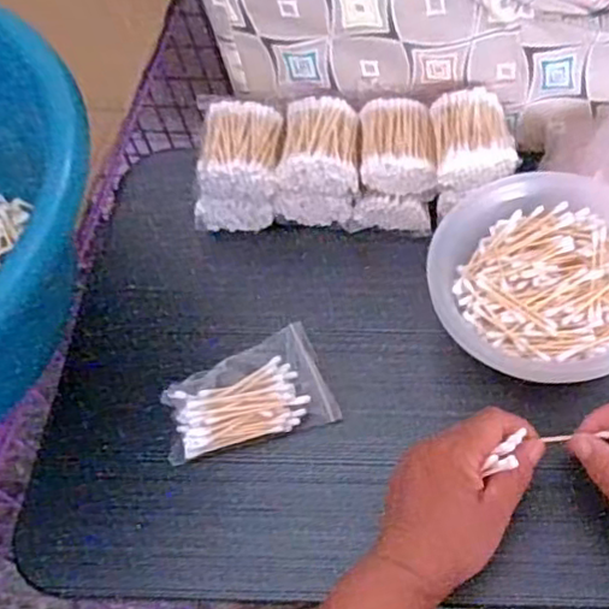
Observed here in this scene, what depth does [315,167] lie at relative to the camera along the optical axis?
1.855 feet

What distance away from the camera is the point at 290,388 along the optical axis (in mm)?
519

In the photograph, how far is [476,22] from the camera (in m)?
0.537

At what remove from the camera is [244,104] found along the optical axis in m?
0.604

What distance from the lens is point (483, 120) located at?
1.822 feet

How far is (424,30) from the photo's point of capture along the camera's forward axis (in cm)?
55.1

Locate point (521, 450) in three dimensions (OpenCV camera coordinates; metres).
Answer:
(0.133, 0.089, 0.413)

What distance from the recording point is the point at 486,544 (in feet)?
1.289

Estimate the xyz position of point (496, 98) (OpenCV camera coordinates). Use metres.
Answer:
(0.157, -0.159, 0.579)

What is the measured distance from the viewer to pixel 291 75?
606 millimetres

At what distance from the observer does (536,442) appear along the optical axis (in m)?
0.420

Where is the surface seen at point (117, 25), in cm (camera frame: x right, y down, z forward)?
(-18.7, -29.6, 92.4)
